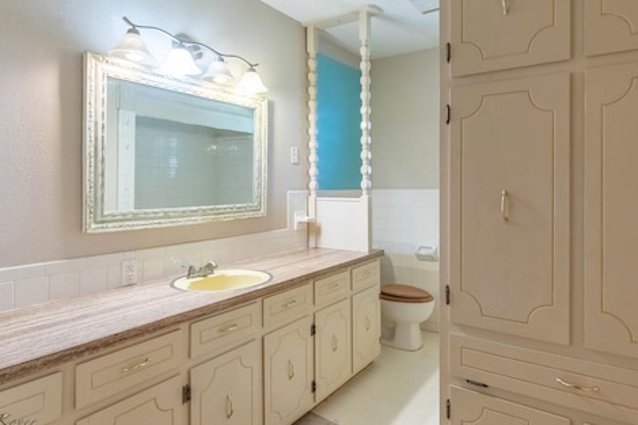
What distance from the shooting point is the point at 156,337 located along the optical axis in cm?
143

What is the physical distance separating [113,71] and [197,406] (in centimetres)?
150

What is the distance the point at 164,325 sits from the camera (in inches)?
56.6

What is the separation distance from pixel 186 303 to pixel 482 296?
1143mm

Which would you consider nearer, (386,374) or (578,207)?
(578,207)

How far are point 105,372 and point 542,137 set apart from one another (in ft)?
5.02

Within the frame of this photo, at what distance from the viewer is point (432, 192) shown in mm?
3331

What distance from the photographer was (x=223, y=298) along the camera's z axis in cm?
168

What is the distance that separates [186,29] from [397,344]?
107 inches

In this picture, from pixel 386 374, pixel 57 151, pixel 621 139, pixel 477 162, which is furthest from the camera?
pixel 386 374

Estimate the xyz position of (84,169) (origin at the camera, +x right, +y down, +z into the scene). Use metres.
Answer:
(-1.02, -0.20, 1.70)

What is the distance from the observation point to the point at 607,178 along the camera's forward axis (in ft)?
3.13

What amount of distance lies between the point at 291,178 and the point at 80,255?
1.43m

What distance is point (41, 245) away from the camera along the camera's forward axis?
161 cm

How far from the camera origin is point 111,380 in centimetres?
131

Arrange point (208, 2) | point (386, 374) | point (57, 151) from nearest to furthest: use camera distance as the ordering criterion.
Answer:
point (57, 151) < point (208, 2) < point (386, 374)

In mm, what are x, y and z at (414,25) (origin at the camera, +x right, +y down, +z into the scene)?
(750, -1463, 2800)

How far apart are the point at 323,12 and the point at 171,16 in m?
1.12

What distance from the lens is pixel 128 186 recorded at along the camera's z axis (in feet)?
6.08

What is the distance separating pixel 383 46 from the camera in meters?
3.26

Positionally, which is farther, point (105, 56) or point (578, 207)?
point (105, 56)

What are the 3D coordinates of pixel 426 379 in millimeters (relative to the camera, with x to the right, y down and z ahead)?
(754, 1142, 2653)
